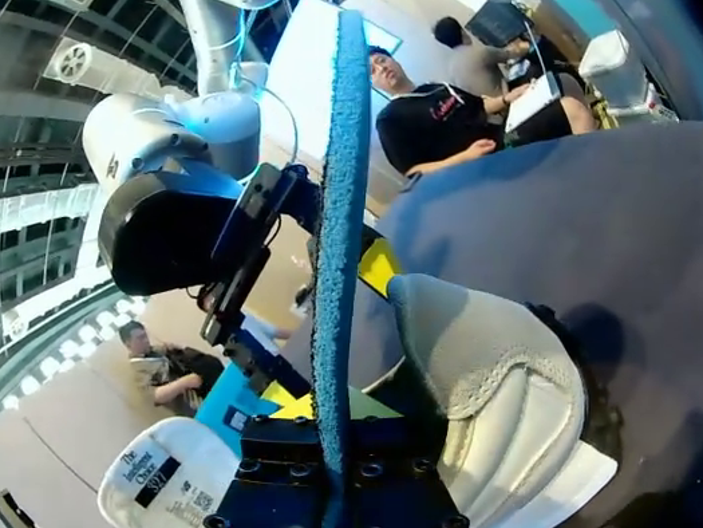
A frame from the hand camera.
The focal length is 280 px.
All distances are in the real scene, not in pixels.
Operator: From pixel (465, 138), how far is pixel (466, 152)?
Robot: Best guess: 0.111 metres.
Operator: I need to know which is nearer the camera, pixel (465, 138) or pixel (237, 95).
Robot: It looks like pixel (237, 95) is nearer.
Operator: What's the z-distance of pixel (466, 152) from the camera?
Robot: The depth is 0.935 metres.
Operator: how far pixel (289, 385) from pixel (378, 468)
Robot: Around 0.114 metres.
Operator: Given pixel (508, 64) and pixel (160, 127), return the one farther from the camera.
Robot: It would be pixel (508, 64).
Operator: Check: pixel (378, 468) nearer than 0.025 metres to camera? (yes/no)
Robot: No.
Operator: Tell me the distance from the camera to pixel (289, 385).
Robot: Looks like 0.163 metres.
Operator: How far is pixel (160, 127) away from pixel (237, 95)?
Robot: It comes to 0.146 metres.
